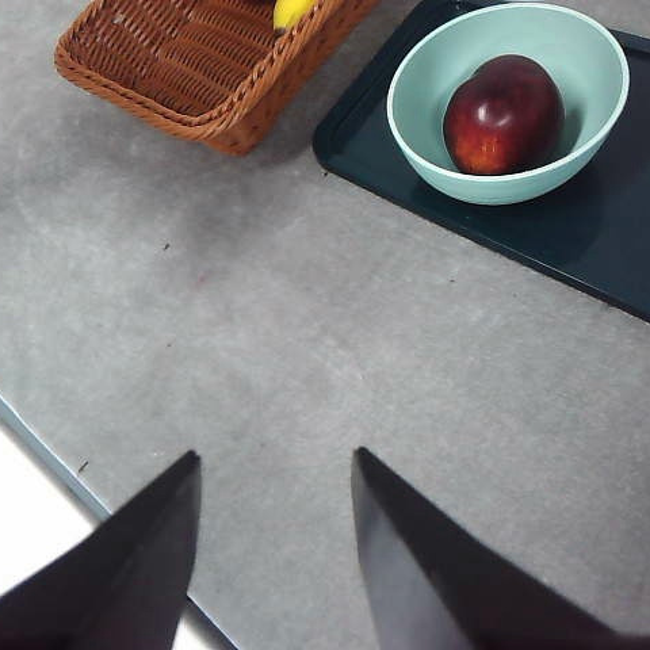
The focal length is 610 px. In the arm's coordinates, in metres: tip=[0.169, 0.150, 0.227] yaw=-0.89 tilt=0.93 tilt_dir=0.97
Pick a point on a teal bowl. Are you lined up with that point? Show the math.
Teal bowl: at (424, 137)
Going straight down, the gripper lands at: (424, 583)
Gap right in the image ≈ 0.031 m
Gap up in the image ≈ 0.246 m
Image right, in the arm's axes = (cos(yaw), sin(yaw)) = (cos(-0.89), sin(-0.89)) = (0.629, -0.777)
Image up, in the arm's axes = (-sin(yaw), cos(yaw)) = (0.777, 0.629)
Move = gap right × image right + gap up × image up = 0.031 × (0.629, -0.777) + 0.246 × (0.777, 0.629) = (0.211, 0.131) m
Goal = tip + move = (0.169, 0.150) + (0.211, 0.131) = (0.380, 0.281) m
Length of the move = √(0.211² + 0.131²) = 0.248 m
Lined up (within 0.02 m)? 0.248 ≥ 0.02, so no
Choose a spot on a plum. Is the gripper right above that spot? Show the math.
Plum: at (504, 114)
Going straight down, the gripper lands at: (424, 583)
Gap right in the image ≈ 0.073 m
Gap up in the image ≈ 0.217 m
Image right, in the arm's axes = (cos(yaw), sin(yaw)) = (cos(-0.89), sin(-0.89)) = (0.629, -0.777)
Image up, in the arm's axes = (-sin(yaw), cos(yaw)) = (0.777, 0.629)
Move = gap right × image right + gap up × image up = 0.073 × (0.629, -0.777) + 0.217 × (0.777, 0.629) = (0.215, 0.080) m
Goal = tip + move = (0.169, 0.150) + (0.215, 0.080) = (0.384, 0.230) m
Length of the move = √(0.215² + 0.080²) = 0.229 m
Lined up (within 0.02 m)? 0.229 ≥ 0.02, so no
